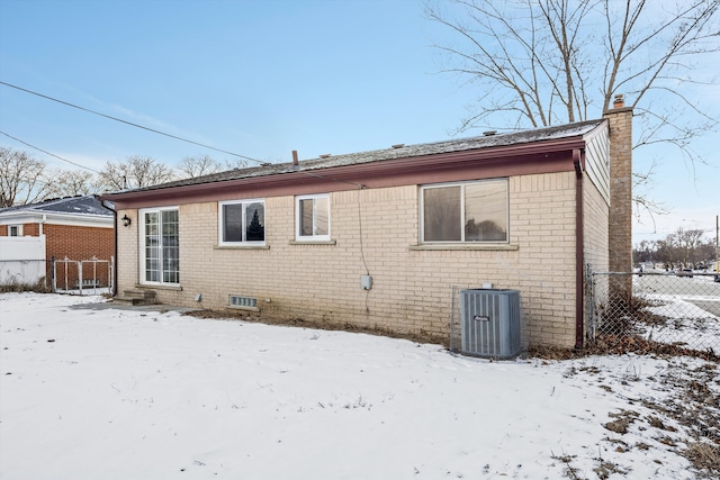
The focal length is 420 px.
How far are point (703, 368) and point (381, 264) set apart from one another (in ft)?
15.9

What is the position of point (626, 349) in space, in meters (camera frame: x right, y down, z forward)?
(3.91, 1.60, 6.19)

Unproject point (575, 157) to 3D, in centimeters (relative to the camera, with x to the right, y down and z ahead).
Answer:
(303, -116, 592)

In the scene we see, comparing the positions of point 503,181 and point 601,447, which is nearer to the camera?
point 601,447

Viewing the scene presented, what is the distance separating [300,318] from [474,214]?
14.0ft

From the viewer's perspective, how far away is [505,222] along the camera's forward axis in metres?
6.78

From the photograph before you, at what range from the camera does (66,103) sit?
10.4 metres

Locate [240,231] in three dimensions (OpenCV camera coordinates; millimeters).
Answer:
(-2883, -217, 10125)

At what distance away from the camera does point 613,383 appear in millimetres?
4719

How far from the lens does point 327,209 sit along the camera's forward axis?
8695 mm

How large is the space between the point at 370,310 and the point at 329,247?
5.11ft

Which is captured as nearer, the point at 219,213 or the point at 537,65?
the point at 219,213

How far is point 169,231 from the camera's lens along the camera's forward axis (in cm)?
1155

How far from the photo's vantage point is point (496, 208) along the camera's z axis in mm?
6867

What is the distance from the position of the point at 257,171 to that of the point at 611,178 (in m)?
9.45

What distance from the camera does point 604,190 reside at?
9.80 meters

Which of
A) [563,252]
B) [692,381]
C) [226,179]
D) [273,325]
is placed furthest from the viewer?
[226,179]

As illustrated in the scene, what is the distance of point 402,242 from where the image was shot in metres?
7.68

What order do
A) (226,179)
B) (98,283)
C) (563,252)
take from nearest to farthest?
(563,252) → (226,179) → (98,283)

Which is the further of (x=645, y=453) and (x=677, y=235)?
(x=677, y=235)

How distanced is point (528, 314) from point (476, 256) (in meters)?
1.18

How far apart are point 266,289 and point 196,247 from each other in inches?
101

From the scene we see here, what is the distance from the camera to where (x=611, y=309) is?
10.3 m
